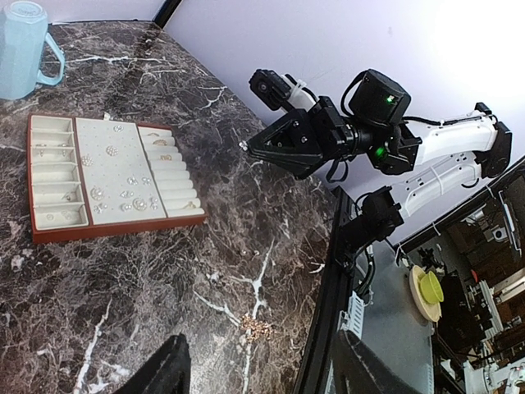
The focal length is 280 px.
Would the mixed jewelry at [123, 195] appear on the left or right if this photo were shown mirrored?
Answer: right
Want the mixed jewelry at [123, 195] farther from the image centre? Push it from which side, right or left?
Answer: right
